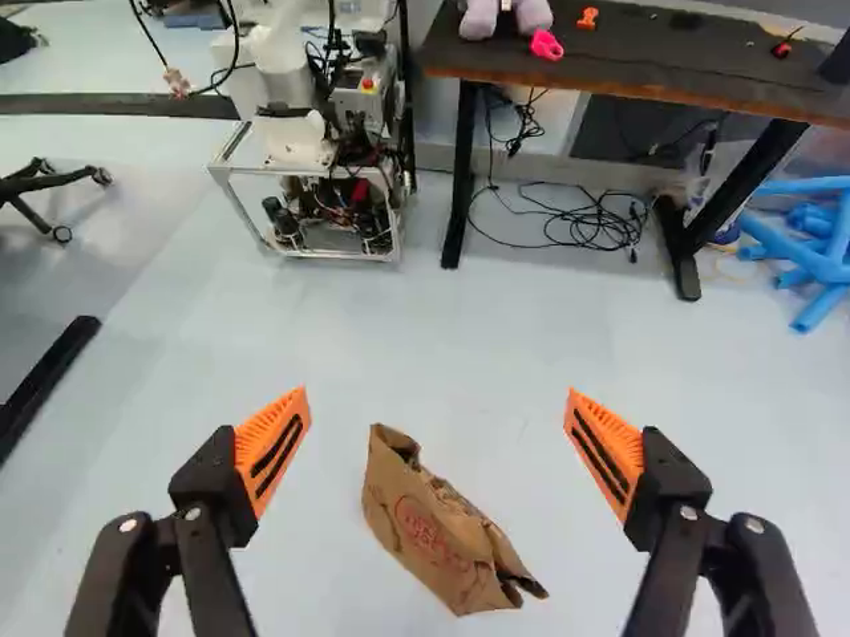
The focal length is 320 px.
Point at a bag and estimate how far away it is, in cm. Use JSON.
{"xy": [433, 536], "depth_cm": 59.0}
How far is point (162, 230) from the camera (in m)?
1.251
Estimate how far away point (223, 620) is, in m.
0.076
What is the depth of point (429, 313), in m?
1.061
